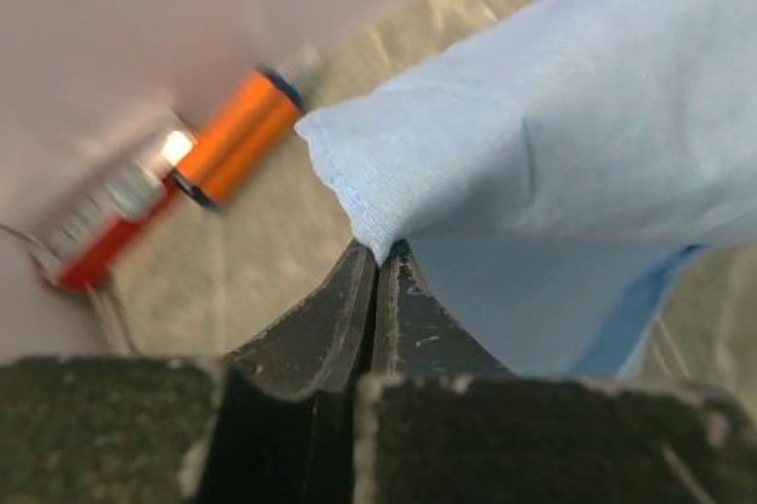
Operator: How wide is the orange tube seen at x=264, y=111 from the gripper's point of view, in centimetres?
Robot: 5.4 cm.
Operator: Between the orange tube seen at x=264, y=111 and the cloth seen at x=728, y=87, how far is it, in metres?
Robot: 0.468 m.
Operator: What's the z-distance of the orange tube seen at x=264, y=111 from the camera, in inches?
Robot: 23.4 in.
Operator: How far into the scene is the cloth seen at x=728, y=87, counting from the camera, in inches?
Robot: 7.3 in.
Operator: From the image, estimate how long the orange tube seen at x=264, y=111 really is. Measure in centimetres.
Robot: 13.3 cm.
